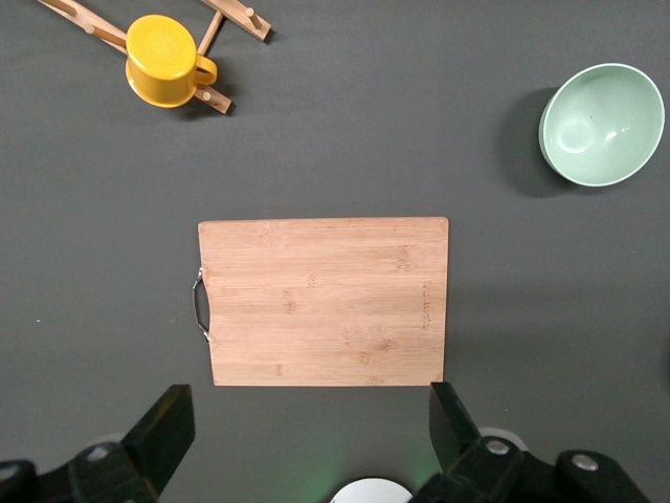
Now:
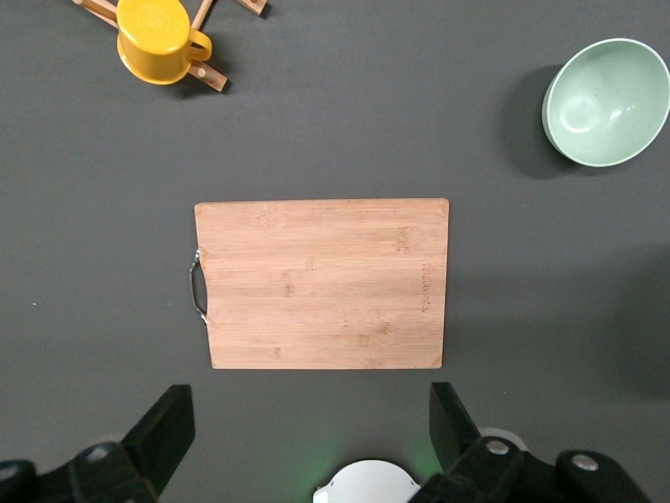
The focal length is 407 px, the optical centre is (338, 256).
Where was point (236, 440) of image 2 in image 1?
[237, 458]
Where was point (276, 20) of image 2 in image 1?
[279, 45]
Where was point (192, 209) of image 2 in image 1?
[195, 227]
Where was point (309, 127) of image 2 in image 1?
[311, 147]
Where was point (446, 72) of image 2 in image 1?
[444, 95]
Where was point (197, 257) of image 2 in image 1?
[200, 274]
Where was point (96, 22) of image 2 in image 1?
[106, 48]
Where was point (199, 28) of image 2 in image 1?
[204, 54]
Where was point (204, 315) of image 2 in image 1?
[206, 332]
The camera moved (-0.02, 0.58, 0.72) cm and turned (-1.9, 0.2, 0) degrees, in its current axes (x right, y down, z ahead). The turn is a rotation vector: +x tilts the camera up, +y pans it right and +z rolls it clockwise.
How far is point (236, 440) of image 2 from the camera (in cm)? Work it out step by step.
Same point in image 1: (237, 458)
Lens distortion: small
Corrected for the turn = (237, 458) rotated by (1.9, -0.2, 0) degrees = (237, 442)
Parallax in y = 442 - 440 = 2 px, too small to triangulate
Estimated depth: about 62.5 cm
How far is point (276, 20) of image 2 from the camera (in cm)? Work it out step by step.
Same point in image 1: (279, 45)
Lens distortion: small
Corrected for the turn = (279, 45) rotated by (1.9, -0.2, 0) degrees = (276, 27)
Parallax in y = 27 - 20 = 7 px, too small to triangulate
Estimated depth: about 48.7 cm
